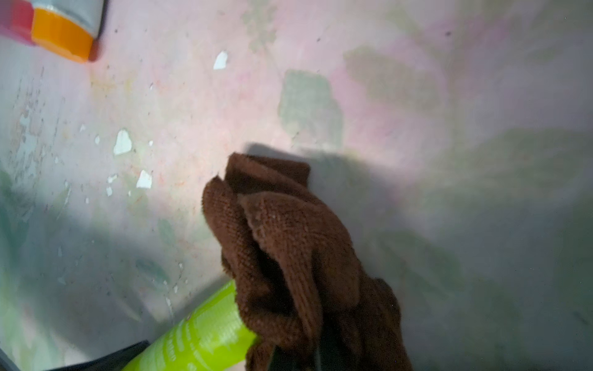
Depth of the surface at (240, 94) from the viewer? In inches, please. roughly 4.8 inches
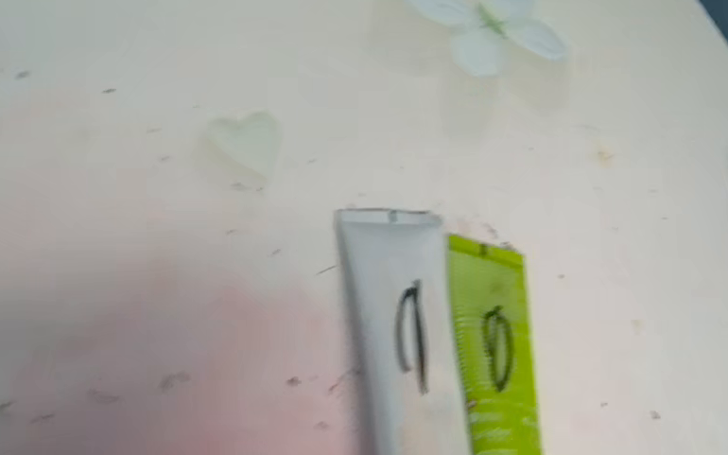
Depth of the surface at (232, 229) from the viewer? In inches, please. roughly 10.6 inches
